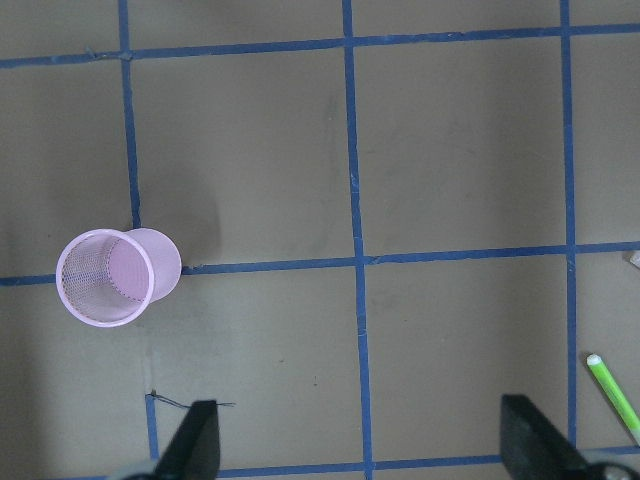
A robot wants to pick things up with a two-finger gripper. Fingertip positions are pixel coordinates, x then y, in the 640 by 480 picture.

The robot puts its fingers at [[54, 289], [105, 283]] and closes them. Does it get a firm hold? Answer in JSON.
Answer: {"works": true}

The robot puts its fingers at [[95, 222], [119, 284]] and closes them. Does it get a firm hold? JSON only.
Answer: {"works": true}

